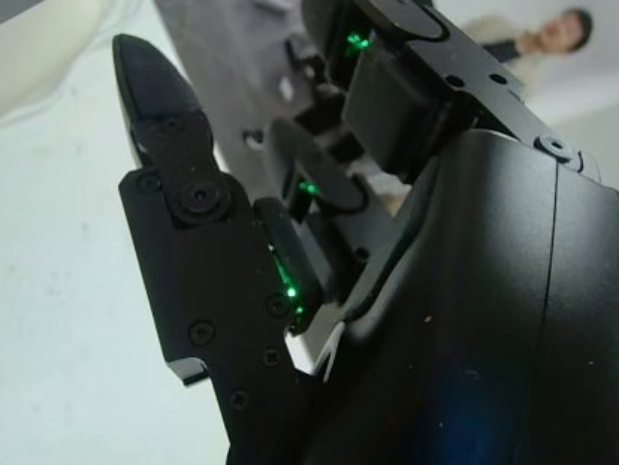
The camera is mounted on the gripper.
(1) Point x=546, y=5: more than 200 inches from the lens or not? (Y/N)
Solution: N
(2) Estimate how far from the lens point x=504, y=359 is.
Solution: about 2.2 inches
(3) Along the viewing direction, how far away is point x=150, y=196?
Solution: about 3.2 inches
